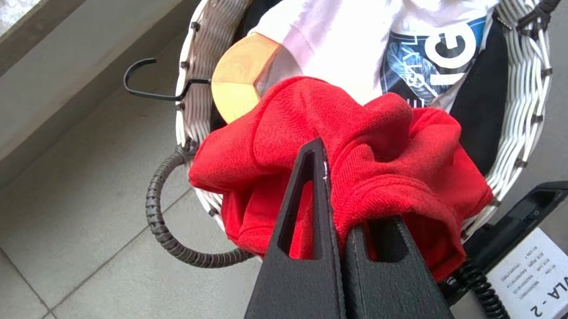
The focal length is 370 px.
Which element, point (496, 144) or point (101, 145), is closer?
point (496, 144)

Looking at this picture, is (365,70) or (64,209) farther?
(64,209)

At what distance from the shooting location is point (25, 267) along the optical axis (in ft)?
2.350

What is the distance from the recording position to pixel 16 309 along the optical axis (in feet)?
2.356

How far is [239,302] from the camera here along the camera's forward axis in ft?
2.248

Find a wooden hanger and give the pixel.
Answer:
[237,77]

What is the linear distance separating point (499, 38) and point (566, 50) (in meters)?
0.416

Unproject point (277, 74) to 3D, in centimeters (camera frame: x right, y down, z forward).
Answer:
(-0.7, -8.6, 37.7)

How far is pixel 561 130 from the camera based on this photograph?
2.109 ft

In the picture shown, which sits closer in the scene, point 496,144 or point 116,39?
point 496,144

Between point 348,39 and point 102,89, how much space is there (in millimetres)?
493

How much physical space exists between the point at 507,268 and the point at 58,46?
633 mm

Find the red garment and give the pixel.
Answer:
(377, 143)

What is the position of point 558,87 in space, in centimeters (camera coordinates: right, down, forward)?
(49.3, -13.0, 64.4)

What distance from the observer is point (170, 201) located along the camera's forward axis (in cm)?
69.8

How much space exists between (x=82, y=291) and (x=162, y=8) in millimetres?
540

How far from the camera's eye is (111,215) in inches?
27.83

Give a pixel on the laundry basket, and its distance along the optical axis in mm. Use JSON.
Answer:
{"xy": [531, 69], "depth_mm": 336}

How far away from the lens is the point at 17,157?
66.4 cm

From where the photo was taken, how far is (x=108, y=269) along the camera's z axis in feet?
2.320
